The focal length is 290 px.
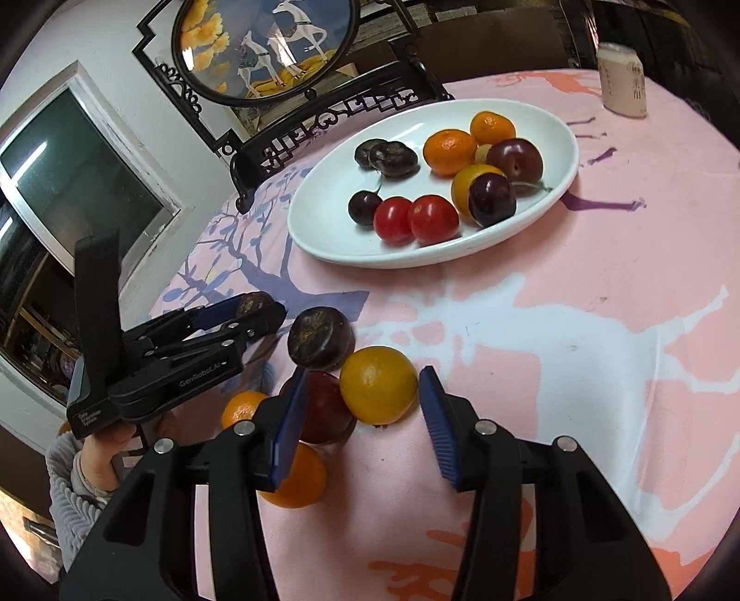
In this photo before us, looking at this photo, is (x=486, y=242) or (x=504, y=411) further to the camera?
(x=486, y=242)

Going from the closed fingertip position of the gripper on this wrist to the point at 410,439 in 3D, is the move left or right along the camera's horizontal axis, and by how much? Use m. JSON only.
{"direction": "right", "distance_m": 0.020}

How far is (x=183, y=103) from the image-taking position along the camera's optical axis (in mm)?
328

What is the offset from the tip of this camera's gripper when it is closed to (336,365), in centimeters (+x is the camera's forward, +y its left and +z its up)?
(3.5, 1.9, -0.1)

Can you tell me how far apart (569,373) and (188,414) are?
276 mm

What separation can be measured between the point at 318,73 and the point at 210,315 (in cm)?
39.1

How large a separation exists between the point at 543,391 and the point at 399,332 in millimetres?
85

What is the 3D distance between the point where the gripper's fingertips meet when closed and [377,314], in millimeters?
54

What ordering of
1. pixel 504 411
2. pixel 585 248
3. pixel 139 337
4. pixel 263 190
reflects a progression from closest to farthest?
pixel 504 411, pixel 585 248, pixel 139 337, pixel 263 190

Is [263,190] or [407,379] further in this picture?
[263,190]

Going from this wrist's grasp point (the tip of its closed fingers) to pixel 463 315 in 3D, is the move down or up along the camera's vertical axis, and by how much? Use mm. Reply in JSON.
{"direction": "up", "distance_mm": 30}

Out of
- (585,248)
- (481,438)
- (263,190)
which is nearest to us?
(481,438)

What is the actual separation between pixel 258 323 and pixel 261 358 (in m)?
0.03

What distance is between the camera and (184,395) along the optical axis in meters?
0.12

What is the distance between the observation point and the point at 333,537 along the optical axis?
0.10 m

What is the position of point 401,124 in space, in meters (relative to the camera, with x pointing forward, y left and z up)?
(0.287, -0.041, 0.210)

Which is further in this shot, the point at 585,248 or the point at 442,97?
the point at 442,97

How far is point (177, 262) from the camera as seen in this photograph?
1.09m

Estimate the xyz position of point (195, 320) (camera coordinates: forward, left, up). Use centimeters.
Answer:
(20.7, 14.2, -1.5)

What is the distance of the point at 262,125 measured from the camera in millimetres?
1197

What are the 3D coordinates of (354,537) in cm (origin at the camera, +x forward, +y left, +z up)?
(10.0, 0.6, -11.1)

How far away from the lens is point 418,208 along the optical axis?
6.12 inches

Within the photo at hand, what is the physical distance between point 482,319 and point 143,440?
23.2 cm

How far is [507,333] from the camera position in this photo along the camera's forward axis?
13.0 centimetres

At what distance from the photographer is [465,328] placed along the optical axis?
143 millimetres

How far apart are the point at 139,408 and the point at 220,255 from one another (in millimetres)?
311

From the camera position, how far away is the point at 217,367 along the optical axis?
138mm
